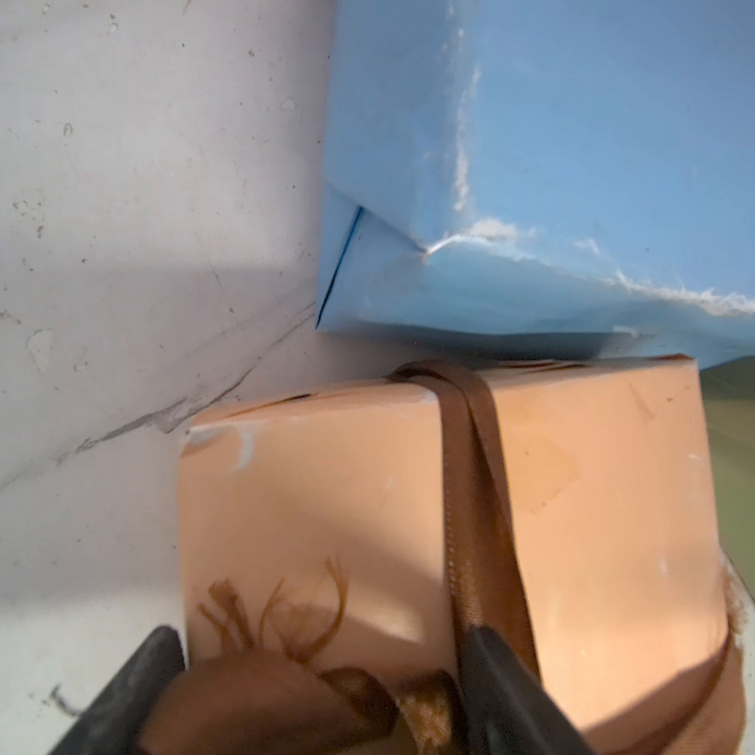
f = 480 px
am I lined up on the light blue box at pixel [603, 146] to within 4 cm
no
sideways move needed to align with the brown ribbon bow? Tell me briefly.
Just about 1.3 cm to the left.
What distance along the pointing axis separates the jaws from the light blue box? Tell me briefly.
4.4 cm or so.
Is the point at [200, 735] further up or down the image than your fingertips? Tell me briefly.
The point at [200, 735] is further down in the image.
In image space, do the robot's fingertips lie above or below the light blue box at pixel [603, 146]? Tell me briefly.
In the image, the robot's fingertips are below the light blue box at pixel [603, 146].
